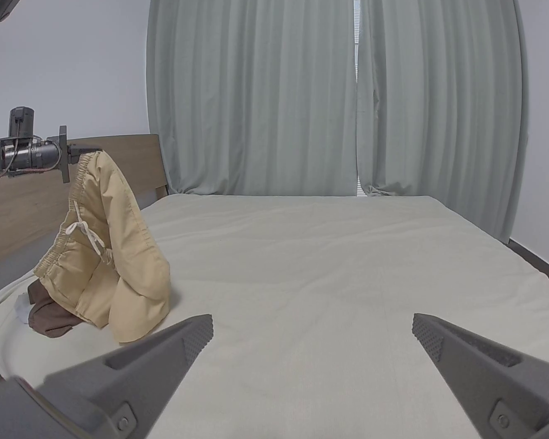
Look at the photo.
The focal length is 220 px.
Depth reading at the spot at (215, 155)?
A. 0.3 meters
B. 1.5 meters
C. 0.9 meters
D. 0.6 meters
B
The spot at (210, 92) or the spot at (435, 204), farther from camera?
A. the spot at (210, 92)
B. the spot at (435, 204)
A
Is it the case that the spot at (310, 115) is closer to the camera than the spot at (213, 196)?
A. No
B. Yes
B
Range to the spot at (422, 66)?
A. 0.6 meters
B. 1.0 meters
C. 1.6 meters
D. 2.6 meters
B
